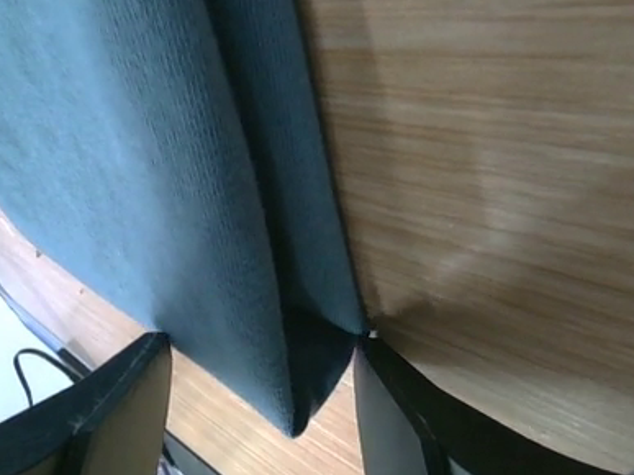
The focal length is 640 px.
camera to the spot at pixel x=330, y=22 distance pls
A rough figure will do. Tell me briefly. Roughly 0.09 m.
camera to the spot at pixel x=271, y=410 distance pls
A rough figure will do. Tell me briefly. Roughly 0.14 m.
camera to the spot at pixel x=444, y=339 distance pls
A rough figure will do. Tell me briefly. Roughly 0.13 m.
